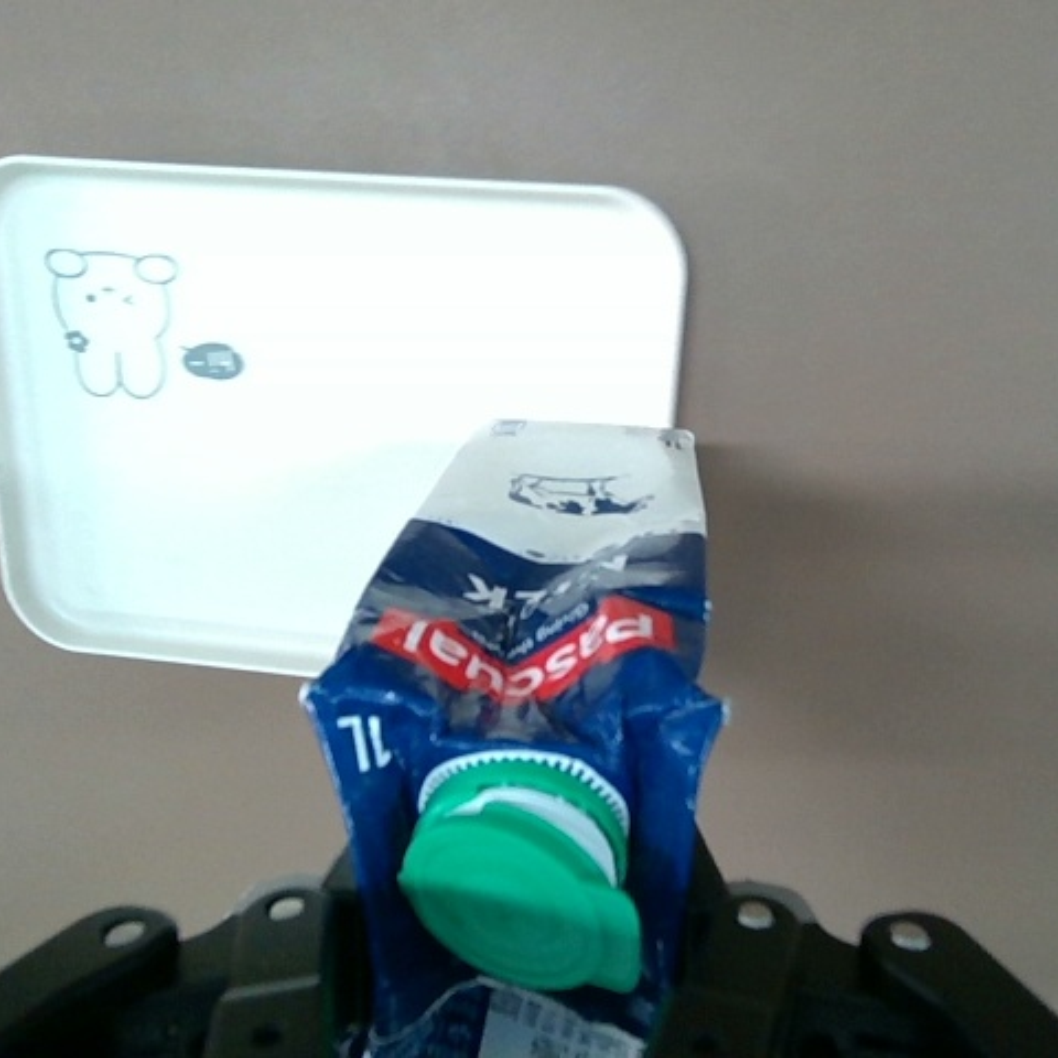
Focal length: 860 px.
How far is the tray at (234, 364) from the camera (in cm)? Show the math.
True size: about 22.2 cm
Opposite edges: (299, 674), (325, 174)
Size in pixels = sqrt((325 - 299)^2 + (674 - 174)^2) = 501 px
Depth = focal length * true size / size in pixels = 860 * 22.2 / 501 = 38.1 cm
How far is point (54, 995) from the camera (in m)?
0.098
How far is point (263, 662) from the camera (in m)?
0.404
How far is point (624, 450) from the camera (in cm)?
24.7
